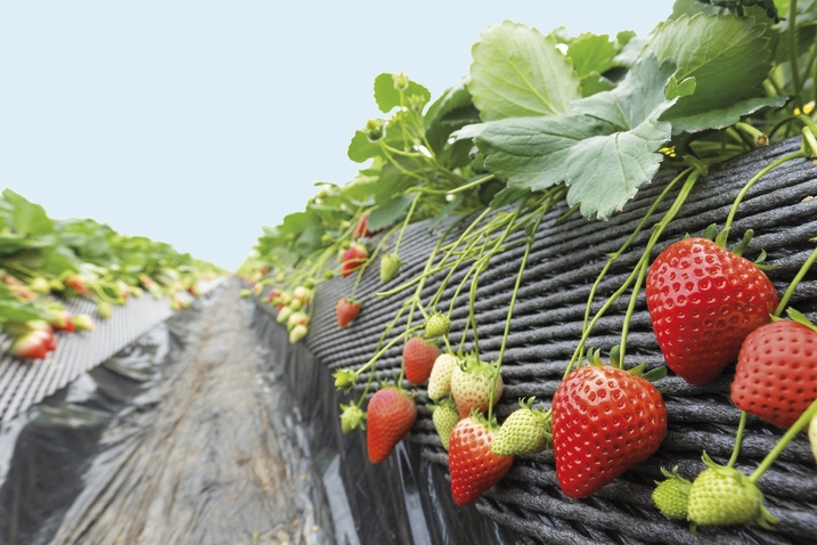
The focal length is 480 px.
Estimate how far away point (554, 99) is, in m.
0.253
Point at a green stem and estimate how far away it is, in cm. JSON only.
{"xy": [508, 318], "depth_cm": 20.1}
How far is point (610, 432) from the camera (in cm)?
14.6
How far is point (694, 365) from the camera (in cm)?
14.7
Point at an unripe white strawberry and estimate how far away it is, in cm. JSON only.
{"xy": [475, 385], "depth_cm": 21.1}
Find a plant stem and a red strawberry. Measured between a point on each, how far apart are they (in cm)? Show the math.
Plant stem: at (754, 180), depth ≈ 16.4 cm
Red strawberry: at (705, 306), depth ≈ 14.0 cm
Gap across the image ≈ 5.2 cm
Depth gap = 16.4 − 14.0 = 2.4 cm
Straight-line distance = √(gap across the image² + depth gap²) = √(5.2² + 2.4²) = 5.7 cm
